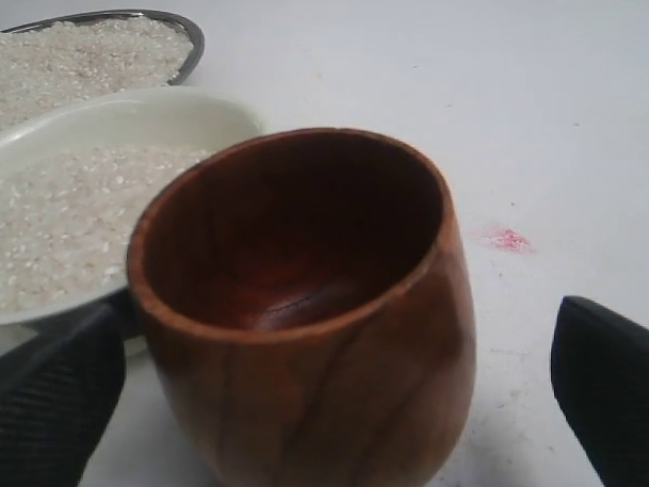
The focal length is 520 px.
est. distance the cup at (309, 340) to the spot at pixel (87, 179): 14.8 cm
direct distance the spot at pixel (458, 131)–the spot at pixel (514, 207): 6.4 cm
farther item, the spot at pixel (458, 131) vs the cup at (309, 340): the spot at pixel (458, 131)
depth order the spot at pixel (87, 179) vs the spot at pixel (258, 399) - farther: the spot at pixel (87, 179)
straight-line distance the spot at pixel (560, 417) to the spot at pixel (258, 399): 9.9 cm
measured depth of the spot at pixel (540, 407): 15.3 cm
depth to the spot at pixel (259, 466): 10.4 cm
